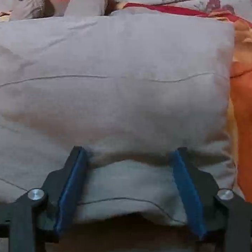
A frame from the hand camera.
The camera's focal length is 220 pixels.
- dist the jacket located at (x=74, y=82) to the point at (x=203, y=47): 92 mm
- the jacket located at (x=74, y=82) z distance from camera: 135 mm
- depth of the point at (x=161, y=93): 123 mm
